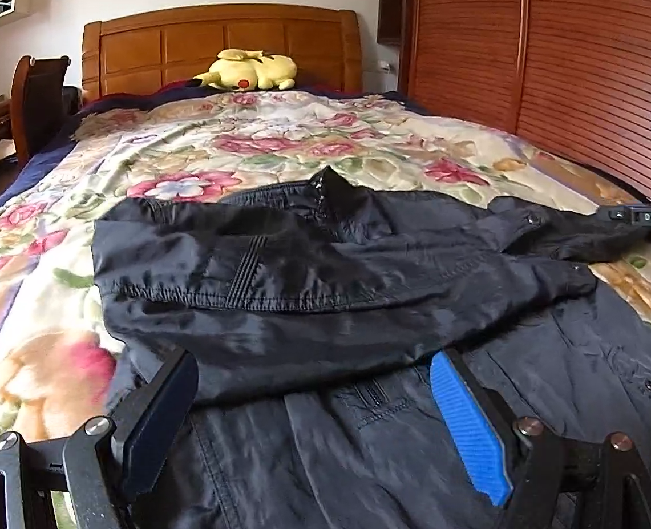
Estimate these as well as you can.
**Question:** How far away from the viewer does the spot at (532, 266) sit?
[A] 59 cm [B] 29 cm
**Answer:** B

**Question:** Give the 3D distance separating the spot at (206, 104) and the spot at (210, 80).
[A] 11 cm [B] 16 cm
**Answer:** B

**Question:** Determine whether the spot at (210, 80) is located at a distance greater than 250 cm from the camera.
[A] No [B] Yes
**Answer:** A

